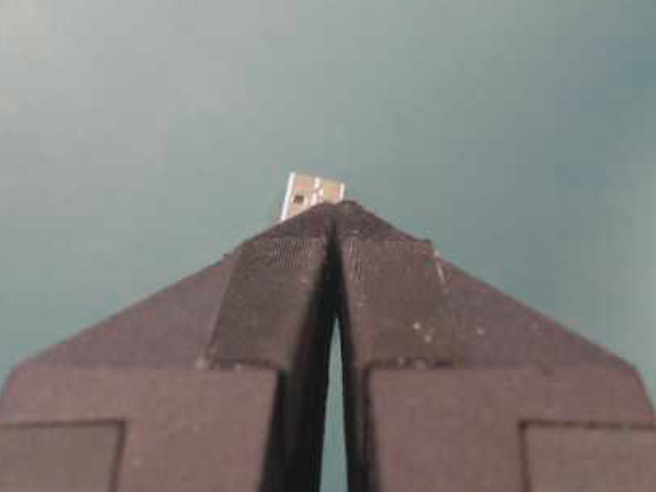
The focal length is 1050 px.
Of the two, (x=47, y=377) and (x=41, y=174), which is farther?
(x=41, y=174)

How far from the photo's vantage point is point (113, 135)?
22.0 centimetres

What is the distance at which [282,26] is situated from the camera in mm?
240

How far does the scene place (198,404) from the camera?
0.08 metres

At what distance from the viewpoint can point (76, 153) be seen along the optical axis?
0.22 meters

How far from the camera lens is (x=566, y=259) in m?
0.21

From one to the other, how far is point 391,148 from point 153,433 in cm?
15.4

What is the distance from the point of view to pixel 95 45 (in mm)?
233

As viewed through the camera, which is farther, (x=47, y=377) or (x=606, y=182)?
(x=606, y=182)

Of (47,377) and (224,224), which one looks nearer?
(47,377)

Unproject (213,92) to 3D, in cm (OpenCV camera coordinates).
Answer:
(-2.5, -3.4, 22.8)

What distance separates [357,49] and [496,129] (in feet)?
0.12

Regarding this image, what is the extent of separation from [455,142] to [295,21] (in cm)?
4.9

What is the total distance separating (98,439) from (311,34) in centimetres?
17.7

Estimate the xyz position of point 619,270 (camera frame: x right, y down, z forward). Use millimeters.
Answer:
(59, 5, 211)

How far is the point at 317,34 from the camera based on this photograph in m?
0.24

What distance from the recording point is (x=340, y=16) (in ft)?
0.80
